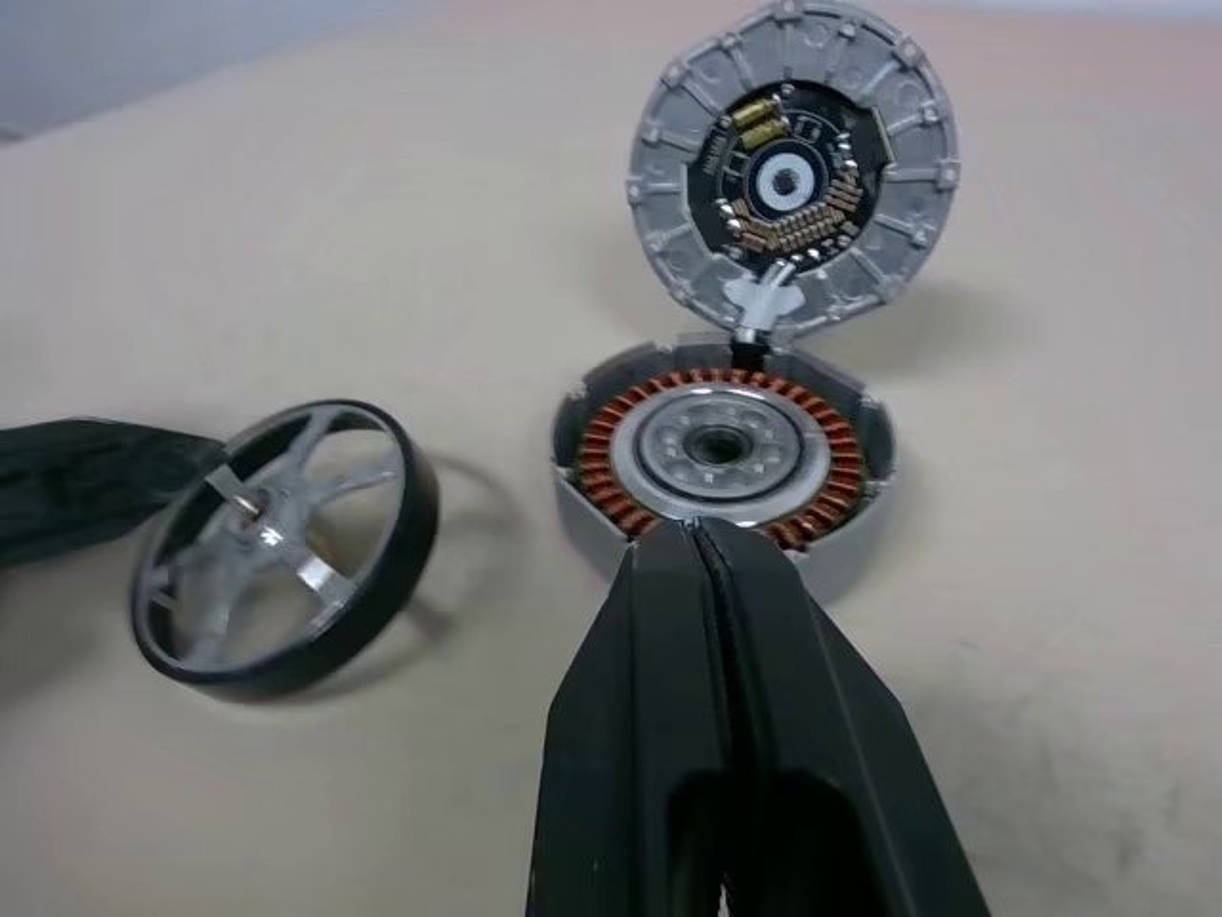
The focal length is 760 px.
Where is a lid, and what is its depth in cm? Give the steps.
Location: (795, 170)
Edge pixels: (644, 245), (943, 96)
Apparent size = sqrt((943 - 644)^2 + (245 - 96)^2) = 334 px
Physical size ≈ 9.0 cm
Distance from the camera = focal length * physical size / apparent size = 760 * 9.0 / 334 = 20.5 cm
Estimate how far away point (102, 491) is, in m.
0.21
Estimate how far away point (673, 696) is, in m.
0.06
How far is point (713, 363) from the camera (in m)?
0.24
